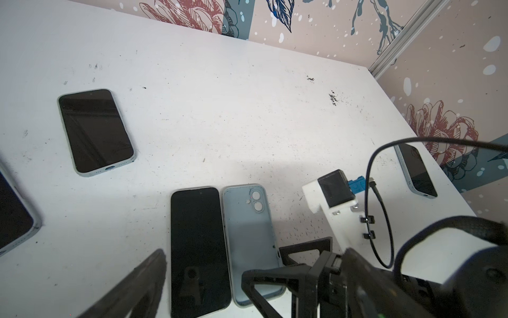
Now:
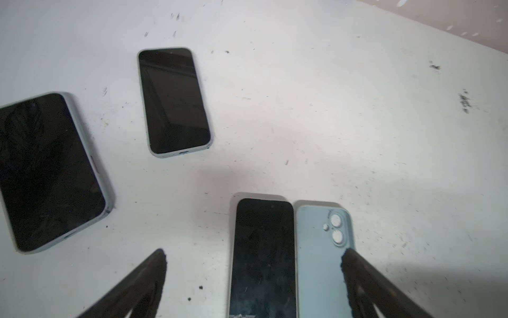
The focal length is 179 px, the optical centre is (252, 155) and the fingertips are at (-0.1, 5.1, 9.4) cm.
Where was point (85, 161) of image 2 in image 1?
[9, 191]
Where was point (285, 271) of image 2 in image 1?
[216, 237]
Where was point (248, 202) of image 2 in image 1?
[179, 194]
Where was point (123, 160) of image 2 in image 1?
[49, 185]
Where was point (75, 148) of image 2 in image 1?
out of view
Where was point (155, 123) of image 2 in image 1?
[80, 151]
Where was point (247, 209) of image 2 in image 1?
[179, 199]
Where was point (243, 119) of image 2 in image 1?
[163, 135]
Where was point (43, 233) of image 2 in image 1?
out of view
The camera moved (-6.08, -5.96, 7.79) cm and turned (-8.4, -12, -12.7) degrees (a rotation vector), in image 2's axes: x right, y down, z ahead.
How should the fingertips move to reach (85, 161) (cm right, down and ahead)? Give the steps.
Match in image 1: (9, 191)
Lens distortion: small
Corrected for the turn = (9, 191) rotated by (8.4, 12, 12.7) degrees = (94, 120)
Disparity in y = 120 - 161 = -41 px
Pixels from centre = 120 - 155 = -35 px
Depth = (focal length * move down - pixels from centre * move ahead) / disparity = (179 * (-5.96) - (-35) * 7.79) / (-41) = (-1066.84 - (-272.65)) / (-41) = -794.19 / (-41) = 19.4 cm
Right of the camera = (x - centre x) * depth / focal length = (85 - 252) * 19.4 / 179 = -18.1 cm
Down from the camera = (y - centre y) * depth / focal length = (161 - 155) * 19.4 / 179 = 0.7 cm
Offset = (right, down, depth) - fingertips = (-18.1, 0.7, 19.4) - (-0.1, 5.1, 9.4) = (-18.0, -4.4, 10.0) cm
Is that point where the fingertips would close? no
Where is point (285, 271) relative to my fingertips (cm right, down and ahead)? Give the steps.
Match in image 1: (216, 237)
Lens distortion: small
Corrected for the turn = (216, 237) rotated by (8.4, 12, 12.7) degrees = (242, 200)
Disparity in y = 200 - 271 = -71 px
Pixels from centre = 200 - 155 = 45 px
Depth = (focal length * move down - pixels from centre * move ahead) / disparity = (179 * (-5.96) - 45 * 7.79) / (-71) = (-1066.84 - 350.55) / (-71) = -1417.39 / (-71) = 20.0 cm
Right of the camera ≈ 3.7 cm
Down from the camera ≈ 12.2 cm
Offset = (right, down, depth) - fingertips = (3.7, 12.2, 20.0) - (-0.1, 5.1, 9.4) = (3.8, 7.1, 10.6) cm
Is that point where the fingertips would close? no
